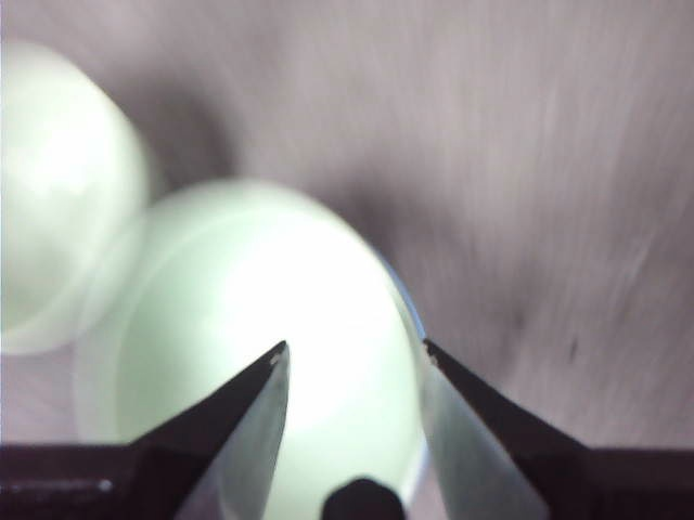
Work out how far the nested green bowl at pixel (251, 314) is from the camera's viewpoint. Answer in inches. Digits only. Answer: 9.1
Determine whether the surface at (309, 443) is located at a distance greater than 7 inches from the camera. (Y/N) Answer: Y
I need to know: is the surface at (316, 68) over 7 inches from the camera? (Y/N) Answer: Y
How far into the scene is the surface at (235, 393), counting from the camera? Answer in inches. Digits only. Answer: 3.9
